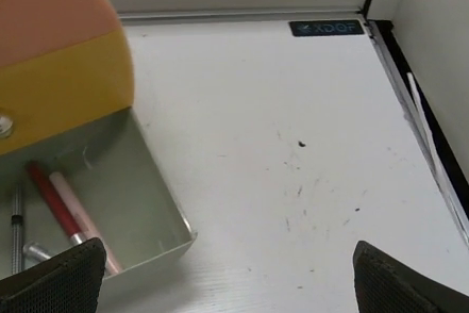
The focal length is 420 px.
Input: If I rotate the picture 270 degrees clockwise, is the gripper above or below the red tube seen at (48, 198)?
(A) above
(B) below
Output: (A)
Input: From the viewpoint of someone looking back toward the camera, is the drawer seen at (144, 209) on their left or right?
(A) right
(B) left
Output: (A)
